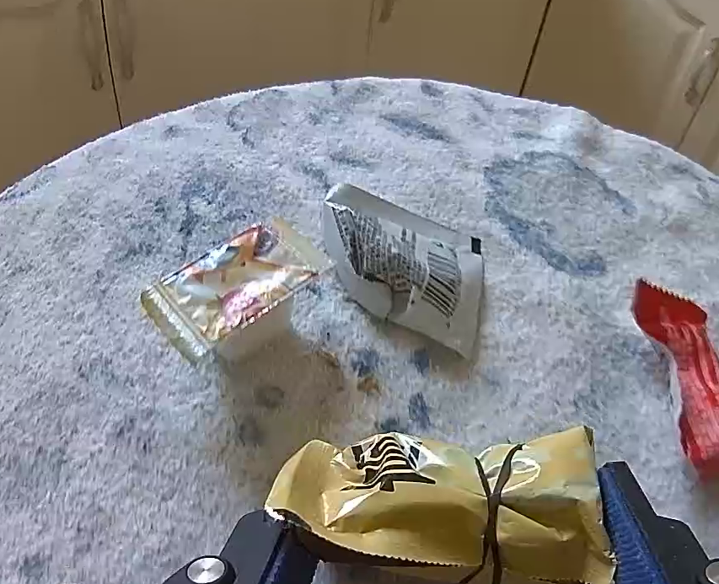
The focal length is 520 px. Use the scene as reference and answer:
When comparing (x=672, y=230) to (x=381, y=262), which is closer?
(x=381, y=262)

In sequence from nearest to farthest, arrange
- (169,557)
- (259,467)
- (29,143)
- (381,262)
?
(169,557)
(259,467)
(381,262)
(29,143)

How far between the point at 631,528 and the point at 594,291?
13.2cm

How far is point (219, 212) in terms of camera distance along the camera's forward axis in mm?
218

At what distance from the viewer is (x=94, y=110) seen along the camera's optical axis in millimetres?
688

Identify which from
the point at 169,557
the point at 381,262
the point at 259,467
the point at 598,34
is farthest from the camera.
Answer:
the point at 598,34

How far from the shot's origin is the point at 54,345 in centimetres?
17.1

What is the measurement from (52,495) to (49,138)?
27.92 inches

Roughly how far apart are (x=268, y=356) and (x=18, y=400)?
93mm

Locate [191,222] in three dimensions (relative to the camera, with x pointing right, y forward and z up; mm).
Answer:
(-70, 214, 29)

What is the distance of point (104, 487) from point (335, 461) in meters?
0.080

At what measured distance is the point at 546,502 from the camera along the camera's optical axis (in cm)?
9.4

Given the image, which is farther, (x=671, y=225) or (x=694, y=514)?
(x=671, y=225)

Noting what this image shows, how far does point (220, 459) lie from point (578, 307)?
13.9cm

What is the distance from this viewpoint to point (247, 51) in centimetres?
76.4

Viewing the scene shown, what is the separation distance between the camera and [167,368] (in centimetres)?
16.8

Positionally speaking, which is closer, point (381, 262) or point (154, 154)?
point (381, 262)

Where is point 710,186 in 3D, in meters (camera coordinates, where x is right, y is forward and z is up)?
(0.203, 0.262, 0.068)

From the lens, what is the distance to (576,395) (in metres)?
0.165

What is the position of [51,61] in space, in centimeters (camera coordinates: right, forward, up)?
(-43.4, 59.4, 31.5)

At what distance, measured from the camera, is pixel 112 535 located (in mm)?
129

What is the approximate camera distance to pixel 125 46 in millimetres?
646

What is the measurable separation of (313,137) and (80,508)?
192 mm
